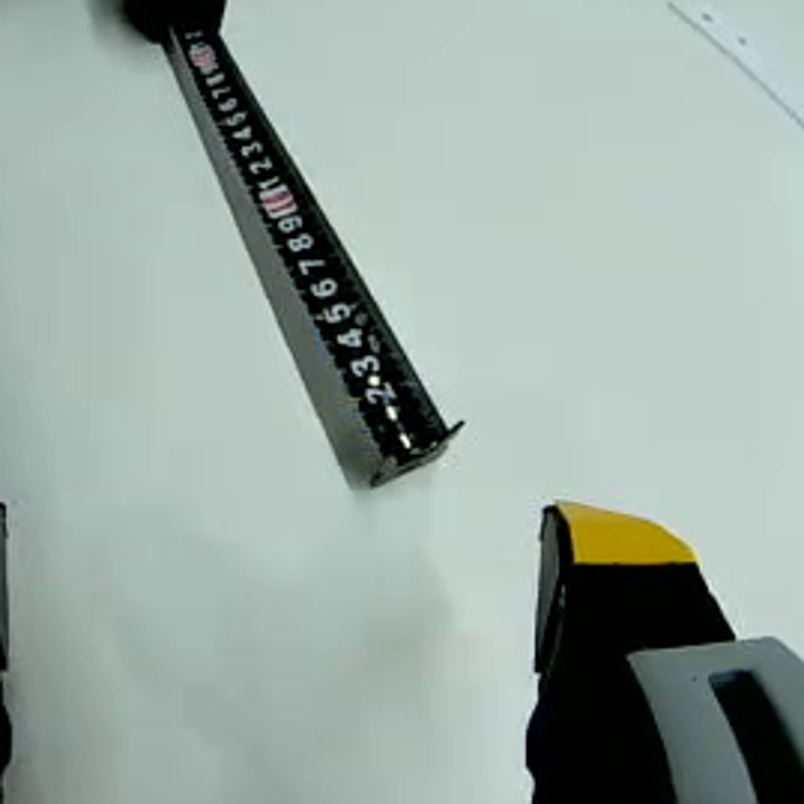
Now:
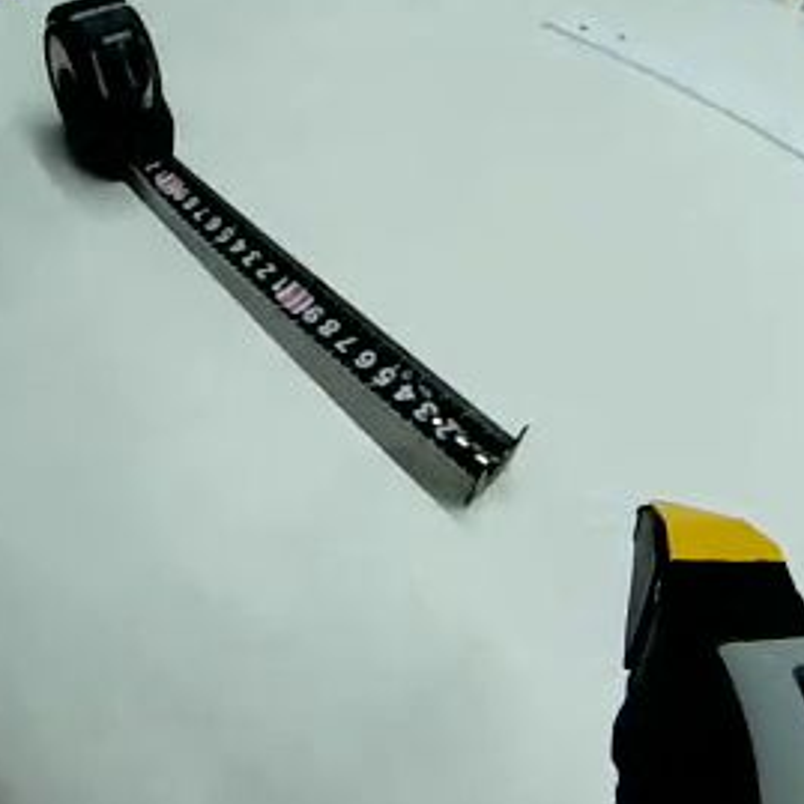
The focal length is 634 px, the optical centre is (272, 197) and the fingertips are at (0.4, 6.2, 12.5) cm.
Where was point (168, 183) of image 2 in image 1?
[201, 55]
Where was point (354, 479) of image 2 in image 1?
[272, 419]
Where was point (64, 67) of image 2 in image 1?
out of view
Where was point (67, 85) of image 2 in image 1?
out of view
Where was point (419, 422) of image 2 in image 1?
[352, 377]
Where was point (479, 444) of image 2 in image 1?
[408, 424]
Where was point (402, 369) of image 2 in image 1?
[358, 310]
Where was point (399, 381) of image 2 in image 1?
[350, 322]
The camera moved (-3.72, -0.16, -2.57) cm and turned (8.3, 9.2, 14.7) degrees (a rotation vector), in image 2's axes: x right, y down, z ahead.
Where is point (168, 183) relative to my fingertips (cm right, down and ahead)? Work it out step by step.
In image 1: (201, 55)
Lens distortion: small
Without the rotation = (201, 55) rotated by (-8.3, -9.2, -14.7) degrees = (76, 181)
Disparity in x = 76 - 168 = -92 px
Pixels from centre = 76 - 272 = -196 px
Depth = (focal length * move right - pixels from centre * move ahead) / disparity = (634 * (-3.72) - (-196) * (-2.57)) / (-92) = (-2358.48 - 503.72) / (-92) = -2862.2 / (-92) = 31.1 cm
Right of the camera = (x - centre x) * depth / focal length = (168 - 272) * 31.1 / 634 = -5.1 cm
Down from the camera = (y - centre y) * depth / focal length = (183 - 197) * 31.1 / 634 = -0.7 cm
From the fingertips = (right, down, depth) - fingertips = (-5.1, -0.7, 31.1) - (0.4, 6.2, 12.5) = (-5.5, -6.9, 18.6) cm
Between the fingers? no
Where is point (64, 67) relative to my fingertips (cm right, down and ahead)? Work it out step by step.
In image 1: out of view, so can't triangulate
Depth: about 32.3 cm
Right of the camera: about -11.2 cm
Down from the camera: about -7.0 cm
From the fingertips = (right, down, depth) - fingertips = (-11.2, -7.0, 32.3) - (0.4, 6.2, 12.5) = (-11.6, -13.2, 19.8) cm
Between the fingers? no
